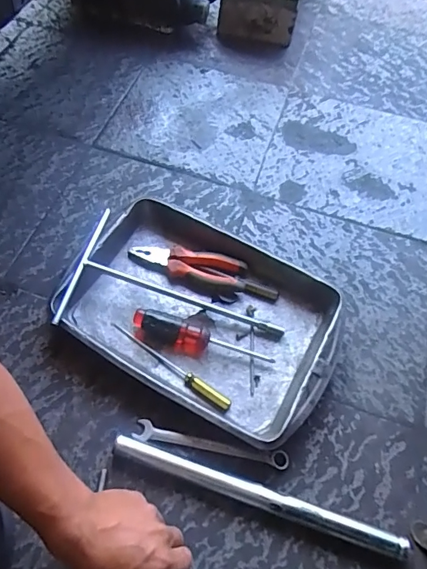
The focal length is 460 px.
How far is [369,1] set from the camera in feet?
3.597

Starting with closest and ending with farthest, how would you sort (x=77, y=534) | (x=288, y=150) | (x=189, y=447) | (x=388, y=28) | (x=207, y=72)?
(x=77, y=534)
(x=189, y=447)
(x=288, y=150)
(x=207, y=72)
(x=388, y=28)

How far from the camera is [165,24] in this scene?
37.55 inches

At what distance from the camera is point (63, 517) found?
0.400 metres

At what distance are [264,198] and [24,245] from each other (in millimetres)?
396

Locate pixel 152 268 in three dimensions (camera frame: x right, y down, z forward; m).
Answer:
(-0.092, -0.024, 0.677)

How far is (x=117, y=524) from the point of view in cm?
44.0

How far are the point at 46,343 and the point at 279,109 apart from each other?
0.612 metres

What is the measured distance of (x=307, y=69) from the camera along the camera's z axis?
0.944 m

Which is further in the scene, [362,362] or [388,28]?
[388,28]

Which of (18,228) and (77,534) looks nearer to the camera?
(77,534)

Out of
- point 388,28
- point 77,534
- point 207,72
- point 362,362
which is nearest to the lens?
point 77,534

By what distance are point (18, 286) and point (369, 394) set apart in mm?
503

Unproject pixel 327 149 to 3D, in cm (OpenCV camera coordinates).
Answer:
(20.6, -24.9, 84.0)

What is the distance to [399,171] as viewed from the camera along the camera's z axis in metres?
0.820

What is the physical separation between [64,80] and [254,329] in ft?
2.108

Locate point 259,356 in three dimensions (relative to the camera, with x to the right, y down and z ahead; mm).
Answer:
(60, 94, 624)

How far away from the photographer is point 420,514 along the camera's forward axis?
1.828 feet

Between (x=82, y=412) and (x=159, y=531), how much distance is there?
7.19 inches

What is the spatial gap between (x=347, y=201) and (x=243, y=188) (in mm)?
174

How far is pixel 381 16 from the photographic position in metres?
1.058

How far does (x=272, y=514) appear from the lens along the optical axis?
0.537 metres

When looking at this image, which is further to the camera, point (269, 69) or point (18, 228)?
point (269, 69)
